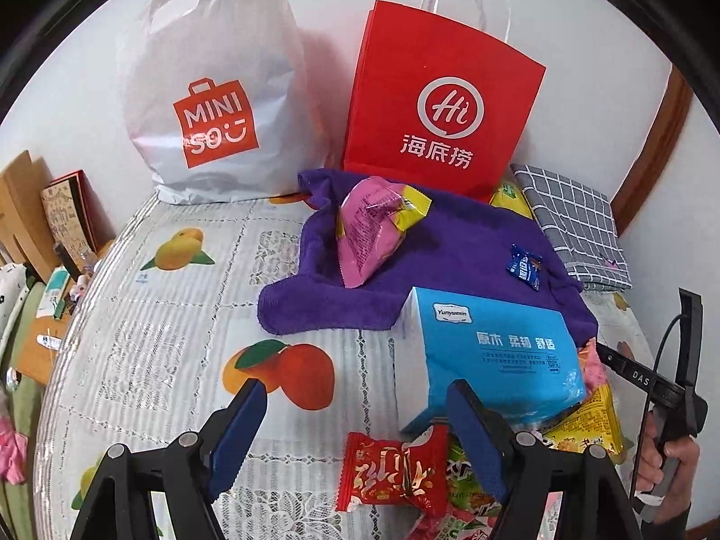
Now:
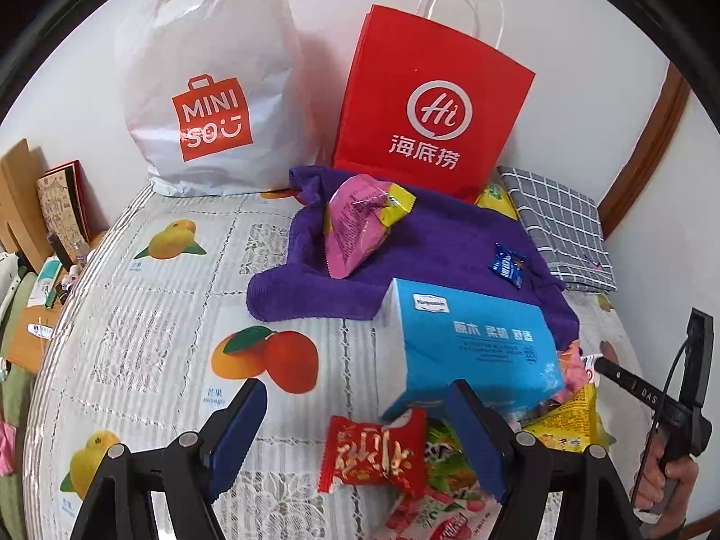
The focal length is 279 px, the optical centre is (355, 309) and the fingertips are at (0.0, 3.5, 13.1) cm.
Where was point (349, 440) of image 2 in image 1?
[368, 459]
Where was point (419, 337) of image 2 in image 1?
[441, 350]
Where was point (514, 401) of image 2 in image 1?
[536, 411]
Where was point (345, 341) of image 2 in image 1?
[362, 353]
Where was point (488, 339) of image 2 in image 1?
[511, 349]
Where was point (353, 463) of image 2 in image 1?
[372, 483]
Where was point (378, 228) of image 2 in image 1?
[393, 232]
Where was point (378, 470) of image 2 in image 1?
[399, 490]
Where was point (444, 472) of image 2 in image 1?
[466, 490]
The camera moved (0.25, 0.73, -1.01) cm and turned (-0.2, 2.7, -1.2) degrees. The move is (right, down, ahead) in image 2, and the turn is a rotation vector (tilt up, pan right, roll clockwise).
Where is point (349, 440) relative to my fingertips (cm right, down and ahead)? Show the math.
Match in image 1: (368, 459)
Lens distortion: too large to triangulate
Depth by eye ≈ 15.9 cm
Right of the camera ≈ -0.4 cm
Down from the camera ≈ 8.1 cm
Offset = (right, down, depth) - fingertips = (-0.4, 8.1, 15.9) - (0.0, 3.5, 13.1) = (-0.4, 4.6, 2.8) cm
Between the fingers? no
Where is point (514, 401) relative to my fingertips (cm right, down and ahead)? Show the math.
Match in image 1: (536, 411)
Lens distortion: too large to triangulate
Depth by eye ≈ 18.6 cm
Right of the camera ≈ 12.6 cm
Down from the camera ≈ 7.2 cm
Offset = (right, down, depth) - fingertips = (12.6, 7.2, 18.6) - (0.0, 3.5, 13.1) = (12.6, 3.7, 5.5) cm
Between the fingers? no
